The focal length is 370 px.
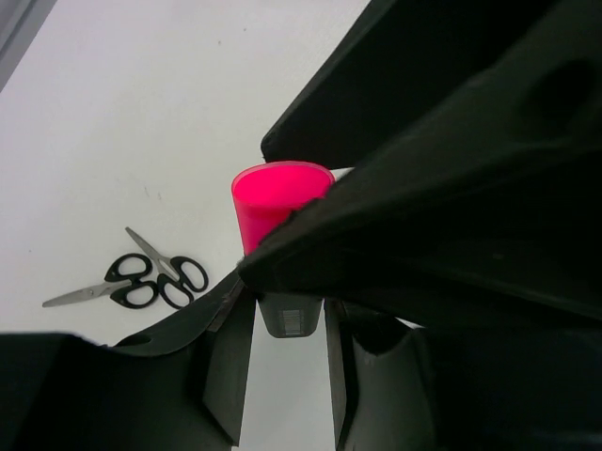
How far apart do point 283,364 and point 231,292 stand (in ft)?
1.069

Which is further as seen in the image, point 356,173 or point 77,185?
point 77,185

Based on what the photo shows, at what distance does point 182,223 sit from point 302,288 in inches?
13.78

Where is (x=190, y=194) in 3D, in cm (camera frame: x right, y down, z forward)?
(-12.5, -3.9, 40.6)

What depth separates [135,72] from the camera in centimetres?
40.3

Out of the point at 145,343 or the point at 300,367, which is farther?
the point at 300,367

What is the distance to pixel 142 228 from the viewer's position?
0.418m

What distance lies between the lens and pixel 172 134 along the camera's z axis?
40.3cm

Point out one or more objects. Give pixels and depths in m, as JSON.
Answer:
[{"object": "pink highlighter", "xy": [280, 199], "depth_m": 0.090}, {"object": "scissors", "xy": [142, 278], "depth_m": 0.422}]

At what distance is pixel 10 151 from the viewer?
43.4 centimetres

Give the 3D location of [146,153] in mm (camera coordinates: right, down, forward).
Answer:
(-176, -86, 409)

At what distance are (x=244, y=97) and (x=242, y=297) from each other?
1.060 feet

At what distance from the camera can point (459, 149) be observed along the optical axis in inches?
1.83

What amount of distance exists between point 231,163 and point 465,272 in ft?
1.161

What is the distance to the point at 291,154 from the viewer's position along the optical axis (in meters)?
0.117

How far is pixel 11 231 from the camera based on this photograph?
443 millimetres

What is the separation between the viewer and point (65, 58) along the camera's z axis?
41.3cm

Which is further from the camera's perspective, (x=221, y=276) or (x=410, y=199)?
(x=221, y=276)
